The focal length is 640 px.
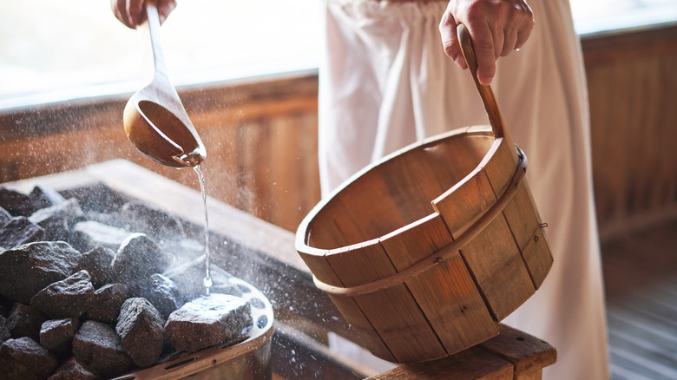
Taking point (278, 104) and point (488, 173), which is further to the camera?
point (278, 104)

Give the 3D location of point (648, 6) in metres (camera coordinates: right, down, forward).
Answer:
(1.58, -0.93, 3.27)

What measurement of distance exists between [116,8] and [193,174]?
1.07ft

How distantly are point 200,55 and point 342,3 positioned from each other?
953mm

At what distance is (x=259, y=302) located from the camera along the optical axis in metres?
0.92

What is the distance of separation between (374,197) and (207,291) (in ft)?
0.93

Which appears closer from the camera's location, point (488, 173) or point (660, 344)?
point (488, 173)

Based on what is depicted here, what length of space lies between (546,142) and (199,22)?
1.35 m

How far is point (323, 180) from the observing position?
1588mm

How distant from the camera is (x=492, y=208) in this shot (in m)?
0.72

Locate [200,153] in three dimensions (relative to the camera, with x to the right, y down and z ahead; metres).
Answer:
(-0.21, -0.06, 0.98)

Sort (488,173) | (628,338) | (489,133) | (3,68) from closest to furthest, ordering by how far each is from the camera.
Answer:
(488,173)
(489,133)
(3,68)
(628,338)

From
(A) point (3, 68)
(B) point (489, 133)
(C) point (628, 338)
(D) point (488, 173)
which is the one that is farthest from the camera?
(C) point (628, 338)

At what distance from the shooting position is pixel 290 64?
7.70ft

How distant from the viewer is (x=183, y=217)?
1.17 m

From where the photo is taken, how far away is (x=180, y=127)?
3.27 feet

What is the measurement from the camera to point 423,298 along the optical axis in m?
0.72

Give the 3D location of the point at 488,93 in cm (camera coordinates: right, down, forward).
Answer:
(18, -12, 78)

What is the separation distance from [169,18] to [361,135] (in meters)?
0.86

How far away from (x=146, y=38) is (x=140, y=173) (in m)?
0.26

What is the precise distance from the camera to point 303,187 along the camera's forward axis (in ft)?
7.50

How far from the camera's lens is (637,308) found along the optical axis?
2.48 m

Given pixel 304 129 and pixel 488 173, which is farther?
pixel 304 129
